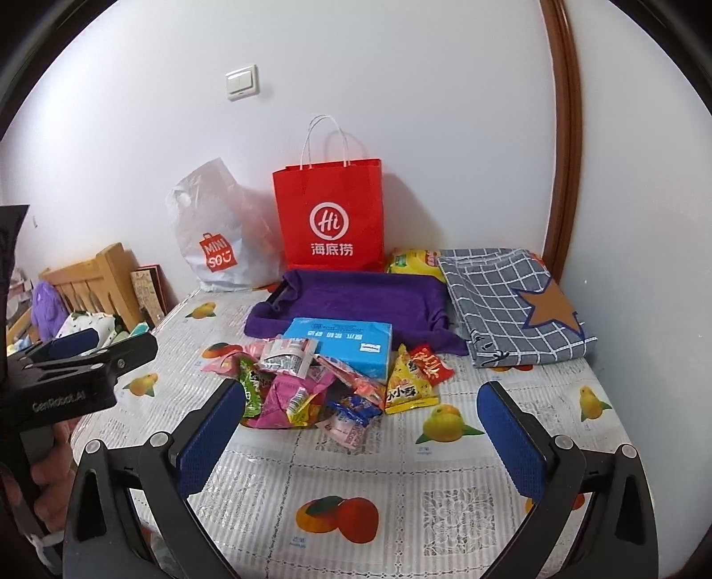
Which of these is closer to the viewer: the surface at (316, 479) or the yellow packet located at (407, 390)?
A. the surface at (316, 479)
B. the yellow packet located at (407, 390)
A
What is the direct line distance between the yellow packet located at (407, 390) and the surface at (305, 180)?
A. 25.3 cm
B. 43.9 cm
B
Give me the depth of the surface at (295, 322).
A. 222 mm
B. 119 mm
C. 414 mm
C
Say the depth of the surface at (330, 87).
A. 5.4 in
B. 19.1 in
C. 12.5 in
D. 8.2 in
B
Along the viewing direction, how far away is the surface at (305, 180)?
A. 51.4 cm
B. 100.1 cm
A
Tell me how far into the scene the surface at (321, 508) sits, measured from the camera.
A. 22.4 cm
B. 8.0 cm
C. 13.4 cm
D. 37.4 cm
A
